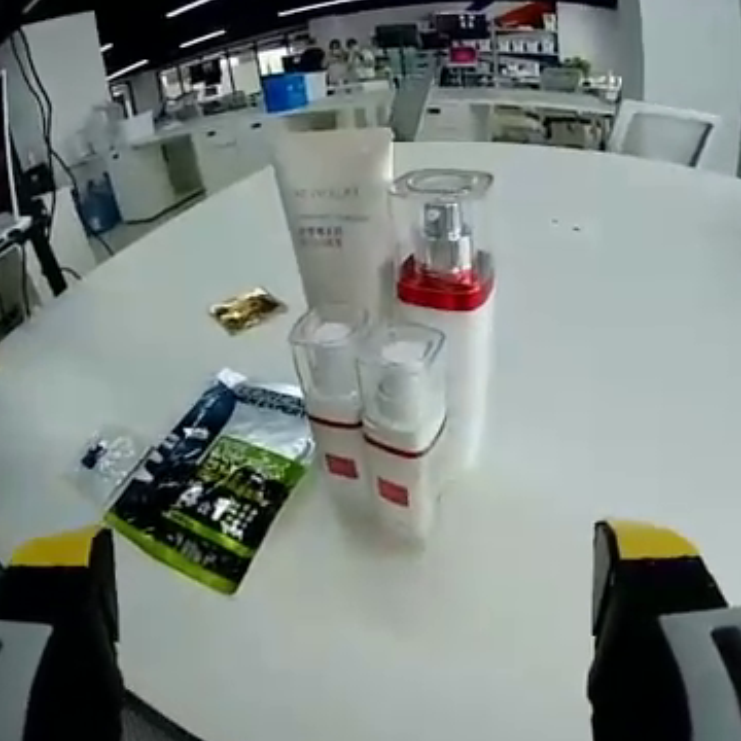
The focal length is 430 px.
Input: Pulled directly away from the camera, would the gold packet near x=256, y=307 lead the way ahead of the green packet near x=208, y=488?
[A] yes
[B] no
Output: [A]
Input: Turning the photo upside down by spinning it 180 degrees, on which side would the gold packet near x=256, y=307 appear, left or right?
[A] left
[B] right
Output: [B]
